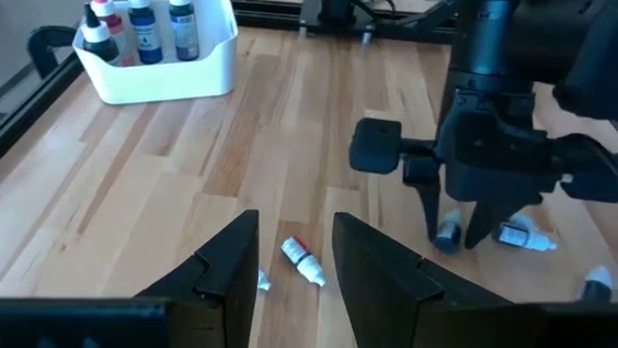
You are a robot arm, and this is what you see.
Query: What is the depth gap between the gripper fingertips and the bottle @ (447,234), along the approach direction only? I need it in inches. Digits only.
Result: 7.2
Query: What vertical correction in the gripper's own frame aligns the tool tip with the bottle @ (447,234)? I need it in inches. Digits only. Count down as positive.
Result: 4.3
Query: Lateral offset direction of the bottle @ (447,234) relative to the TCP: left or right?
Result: right
